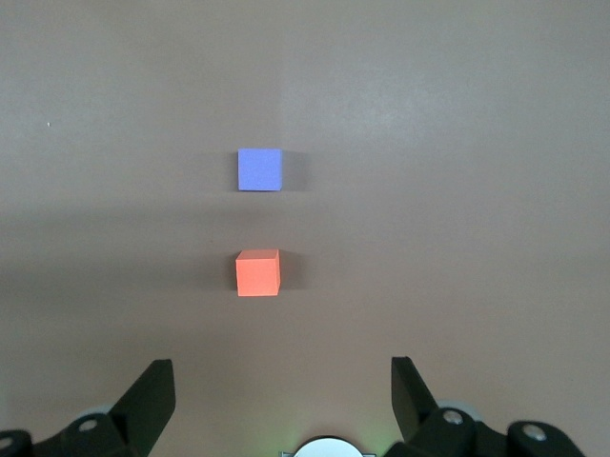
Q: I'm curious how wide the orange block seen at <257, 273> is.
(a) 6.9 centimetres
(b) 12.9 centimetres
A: (a) 6.9 centimetres
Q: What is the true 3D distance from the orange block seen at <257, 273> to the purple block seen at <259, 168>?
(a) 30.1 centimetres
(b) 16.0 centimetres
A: (b) 16.0 centimetres
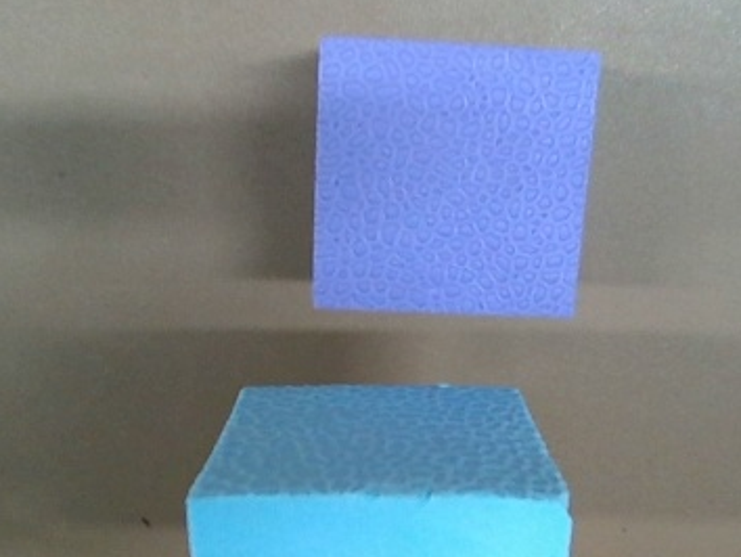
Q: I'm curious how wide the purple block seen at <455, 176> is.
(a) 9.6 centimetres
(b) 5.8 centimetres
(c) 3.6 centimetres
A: (b) 5.8 centimetres
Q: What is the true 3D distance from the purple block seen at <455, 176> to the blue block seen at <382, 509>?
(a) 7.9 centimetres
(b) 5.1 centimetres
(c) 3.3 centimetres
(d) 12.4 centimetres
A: (a) 7.9 centimetres
